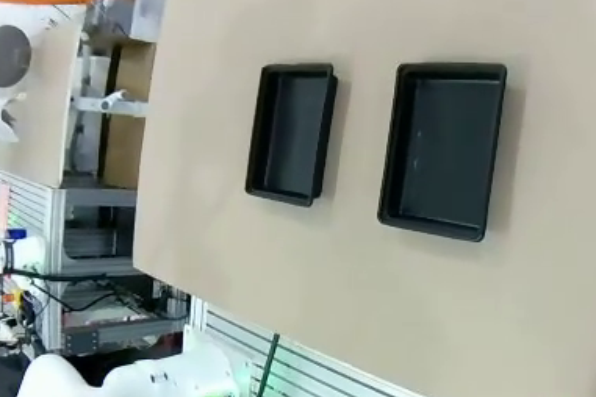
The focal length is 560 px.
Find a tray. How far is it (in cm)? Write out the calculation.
Location: (448, 102)
Endpoints: (430, 233), (452, 65)
Apparent size = √((452 − 430)² + (233 − 65)²) = 169 px
Real size ≈ 19.1 cm
Depth = focal length × real size ÷ apparent size = 560 × 19.1 ÷ 169 = 63.3 cm
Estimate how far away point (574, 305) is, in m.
0.545
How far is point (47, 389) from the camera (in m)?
0.830
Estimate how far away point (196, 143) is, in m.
0.926
